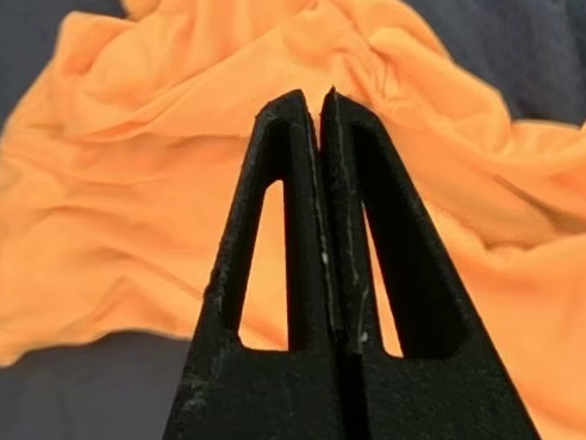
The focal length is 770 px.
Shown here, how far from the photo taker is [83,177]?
1.253 feet

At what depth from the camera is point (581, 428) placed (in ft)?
1.112

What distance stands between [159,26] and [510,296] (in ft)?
0.680

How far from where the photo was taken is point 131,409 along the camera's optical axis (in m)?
0.409

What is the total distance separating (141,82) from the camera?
1.218 feet

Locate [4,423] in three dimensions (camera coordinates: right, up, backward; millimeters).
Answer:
(-162, -113, -431)

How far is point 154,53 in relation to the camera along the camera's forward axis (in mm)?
370

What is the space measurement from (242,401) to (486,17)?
32.9 cm

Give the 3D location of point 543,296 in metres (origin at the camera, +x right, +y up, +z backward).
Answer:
(0.106, -0.032, -0.341)

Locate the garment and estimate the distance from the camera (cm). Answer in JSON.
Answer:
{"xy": [494, 271], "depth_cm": 34.1}

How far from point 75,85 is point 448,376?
1.108ft

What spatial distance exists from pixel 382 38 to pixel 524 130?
0.252 feet

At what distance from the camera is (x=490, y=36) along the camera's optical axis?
371mm

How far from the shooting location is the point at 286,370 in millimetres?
84

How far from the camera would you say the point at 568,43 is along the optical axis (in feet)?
1.185
